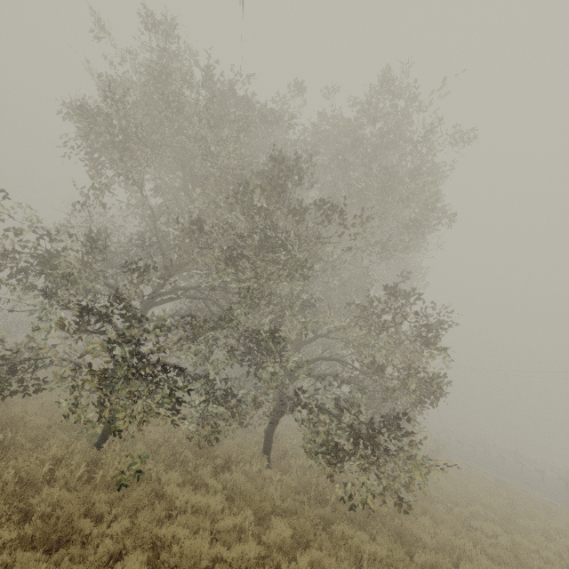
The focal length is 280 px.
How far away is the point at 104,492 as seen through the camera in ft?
23.0

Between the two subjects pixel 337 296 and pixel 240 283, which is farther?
pixel 337 296

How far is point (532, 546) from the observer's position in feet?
30.4

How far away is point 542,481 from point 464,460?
6225 mm

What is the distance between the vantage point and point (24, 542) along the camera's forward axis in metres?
5.12

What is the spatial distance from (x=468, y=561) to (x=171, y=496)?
321 inches

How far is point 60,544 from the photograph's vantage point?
5262 mm

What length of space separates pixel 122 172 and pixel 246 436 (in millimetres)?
13659

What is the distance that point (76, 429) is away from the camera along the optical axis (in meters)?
10.0

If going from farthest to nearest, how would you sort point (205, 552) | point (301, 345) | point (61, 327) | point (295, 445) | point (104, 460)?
point (295, 445) > point (301, 345) > point (104, 460) > point (61, 327) > point (205, 552)

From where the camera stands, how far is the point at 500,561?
8047 millimetres

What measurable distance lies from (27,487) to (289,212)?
359 inches

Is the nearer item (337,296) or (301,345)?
(301,345)

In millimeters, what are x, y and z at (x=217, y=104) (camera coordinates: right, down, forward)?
(-2415, -6476, 10234)

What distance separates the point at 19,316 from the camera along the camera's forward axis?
27.7 meters

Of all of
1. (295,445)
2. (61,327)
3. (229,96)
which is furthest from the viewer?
(295,445)

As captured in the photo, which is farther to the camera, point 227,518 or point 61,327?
point 227,518

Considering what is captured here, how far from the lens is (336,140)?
41.8ft

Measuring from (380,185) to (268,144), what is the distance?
5.23 m

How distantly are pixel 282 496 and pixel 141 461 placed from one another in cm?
502

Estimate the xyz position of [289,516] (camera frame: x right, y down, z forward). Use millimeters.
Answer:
(139, 6595, 8102)

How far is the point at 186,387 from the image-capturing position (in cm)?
618

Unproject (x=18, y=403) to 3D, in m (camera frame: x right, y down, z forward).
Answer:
(-11.11, 4.95, 11.87)
